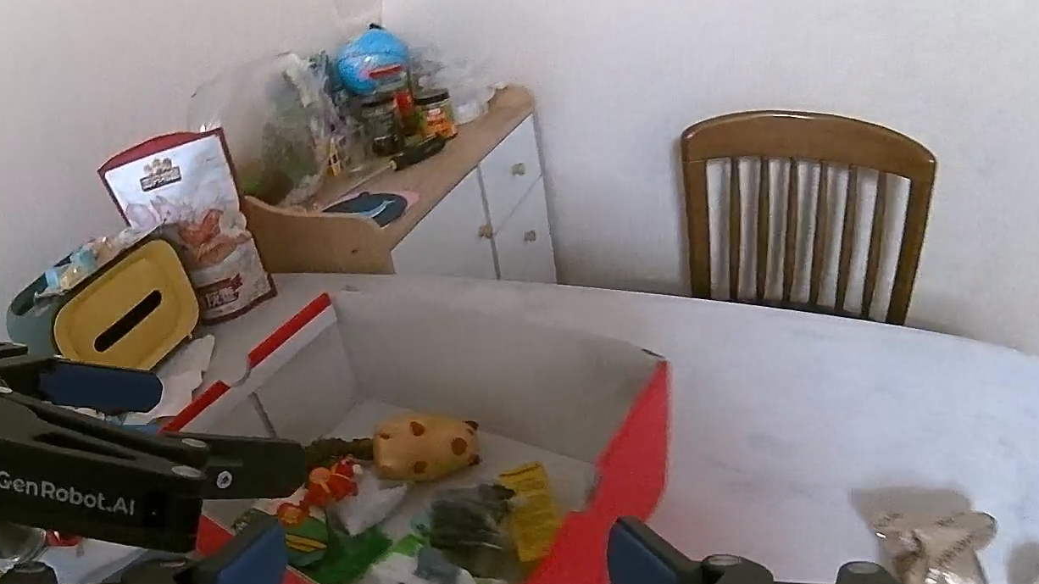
Planning a pinch grasp on the plush animal located at 413,447: how wide is it? (Unit: mm) No need to be exact. Leave out the unit. Answer: 46
Say the depth of the plush animal located at 413,447. (Unit: mm) No need to be exact. Leave out the unit. Answer: 426
Need the plush animal located at 413,447's length. (Unit: mm) No need to be exact. Leave out the unit. Answer: 71
How far into the scene is the box located at 583,404, counting from the camera? (Unit: mm) No need to be exact. Leave out the unit. Answer: 406
